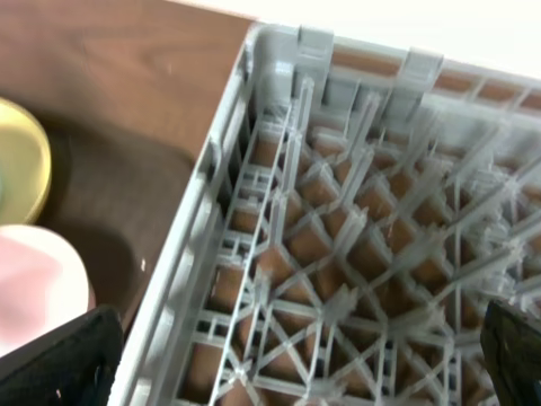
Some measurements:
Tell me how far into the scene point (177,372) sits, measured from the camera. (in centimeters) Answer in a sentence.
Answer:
The depth is 25.5 centimetres.
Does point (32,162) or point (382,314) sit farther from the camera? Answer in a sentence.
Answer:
Point (32,162) lies farther out.
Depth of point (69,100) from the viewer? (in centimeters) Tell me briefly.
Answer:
38.9 centimetres, roughly.
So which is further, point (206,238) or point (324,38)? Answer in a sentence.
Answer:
Point (324,38), it's more distant.
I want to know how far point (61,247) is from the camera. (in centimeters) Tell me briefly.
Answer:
Roughly 26.5 centimetres.
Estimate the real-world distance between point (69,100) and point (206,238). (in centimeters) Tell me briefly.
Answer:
Approximately 23.9 centimetres.
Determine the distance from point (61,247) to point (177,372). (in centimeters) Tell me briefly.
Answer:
Somewhere around 11.9 centimetres.
